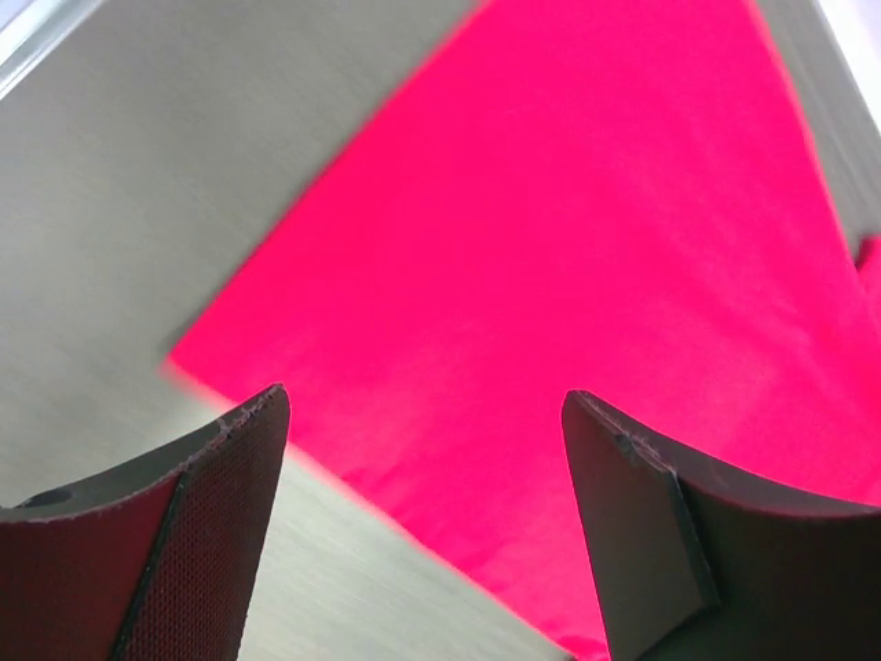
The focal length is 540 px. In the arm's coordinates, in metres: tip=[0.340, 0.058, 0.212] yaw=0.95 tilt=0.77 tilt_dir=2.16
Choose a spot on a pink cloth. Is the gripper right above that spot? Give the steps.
Pink cloth: pixel (585, 205)
Where the gripper would land: (328, 311)
Gap right in the image ~ 0.178 m
Gap up in the image ~ 0.067 m
Image right, in the arm's axes = (cos(yaw), sin(yaw)) = (cos(0.95), sin(0.95)) = (0.582, 0.813)
Image up, in the arm's axes = (-sin(yaw), cos(yaw)) = (-0.813, 0.582)
Move = gap right * image right + gap up * image up = 0.178 * (0.582, 0.813) + 0.067 * (-0.813, 0.582) = (0.049, 0.184) m
Target = tip + move = (0.340, 0.058) + (0.049, 0.184) = (0.389, 0.242) m
Distance to move = sqrt(0.049**2 + 0.184**2) = 0.190 m
Lined up (within 0.02 m)? 0.190 >= 0.02, so no
